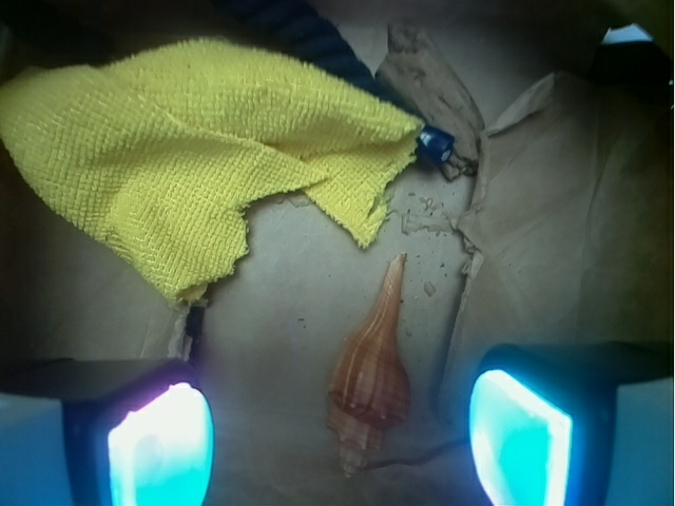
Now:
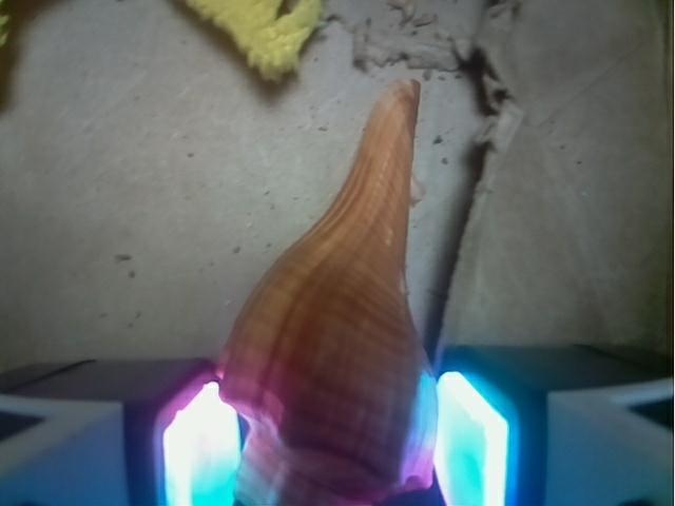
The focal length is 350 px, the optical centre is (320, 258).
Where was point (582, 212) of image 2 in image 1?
[520, 298]
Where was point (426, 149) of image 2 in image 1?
[437, 269]
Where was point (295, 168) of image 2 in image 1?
[375, 280]
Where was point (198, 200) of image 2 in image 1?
[333, 295]
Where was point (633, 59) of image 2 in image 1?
[560, 212]
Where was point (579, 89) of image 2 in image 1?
[520, 235]
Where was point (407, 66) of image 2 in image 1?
[428, 230]
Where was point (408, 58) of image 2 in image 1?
[428, 227]
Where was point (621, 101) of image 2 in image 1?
[549, 237]
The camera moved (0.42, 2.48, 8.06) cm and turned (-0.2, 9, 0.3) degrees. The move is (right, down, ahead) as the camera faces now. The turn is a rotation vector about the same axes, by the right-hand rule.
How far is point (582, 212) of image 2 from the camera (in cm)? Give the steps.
Same point in image 1: (520, 298)
Lens distortion: too large to triangulate
Depth ≈ 6.9 cm
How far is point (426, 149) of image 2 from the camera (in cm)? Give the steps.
Same point in image 1: (437, 269)
Lens distortion: small
Without the rotation = (437, 269) rotated by (0.2, -9, -0.3) degrees = (379, 267)
Shift in y = 267 - 149 = 118 px
Pixels from centre = 267 - 258 = 9 px
Depth = (focal length · move down - pixels from centre · move ahead) / shift = (350 · 2.48 - 9 · 8.06) / 118 = (868 - 72.54) / 118 = 795.46 / 118 = 6.7 cm
